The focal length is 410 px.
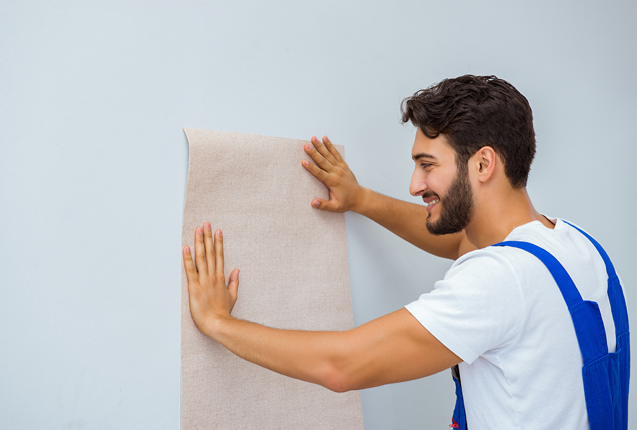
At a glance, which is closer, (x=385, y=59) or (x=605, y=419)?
(x=605, y=419)

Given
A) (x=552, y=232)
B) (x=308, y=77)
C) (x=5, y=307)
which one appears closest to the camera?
(x=5, y=307)

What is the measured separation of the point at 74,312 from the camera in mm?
848

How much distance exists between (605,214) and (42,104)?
2.17m

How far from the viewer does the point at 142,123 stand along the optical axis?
938 millimetres

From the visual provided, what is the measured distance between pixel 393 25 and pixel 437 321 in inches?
38.9

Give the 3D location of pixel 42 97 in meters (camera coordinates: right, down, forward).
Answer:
(-0.56, -0.24, 0.84)

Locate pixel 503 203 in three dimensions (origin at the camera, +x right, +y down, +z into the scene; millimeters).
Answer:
(457, -29, 1022)

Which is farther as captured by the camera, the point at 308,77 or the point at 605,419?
the point at 308,77

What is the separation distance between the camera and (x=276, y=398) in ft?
3.40

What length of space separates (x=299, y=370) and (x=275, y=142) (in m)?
0.57

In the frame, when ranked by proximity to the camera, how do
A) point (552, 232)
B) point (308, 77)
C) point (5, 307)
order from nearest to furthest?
point (5, 307), point (552, 232), point (308, 77)

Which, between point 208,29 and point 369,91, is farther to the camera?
point 369,91

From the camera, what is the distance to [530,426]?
830 millimetres

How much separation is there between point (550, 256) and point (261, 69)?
83 cm

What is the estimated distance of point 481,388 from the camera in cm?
89

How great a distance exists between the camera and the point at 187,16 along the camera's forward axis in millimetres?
1000

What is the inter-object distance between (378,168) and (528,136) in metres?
0.44

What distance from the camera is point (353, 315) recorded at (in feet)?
4.03

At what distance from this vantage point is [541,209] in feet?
5.49

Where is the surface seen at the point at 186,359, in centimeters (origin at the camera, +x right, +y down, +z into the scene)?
(-30, 33, 94)

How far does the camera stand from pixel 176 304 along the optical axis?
0.95m

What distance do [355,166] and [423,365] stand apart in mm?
652
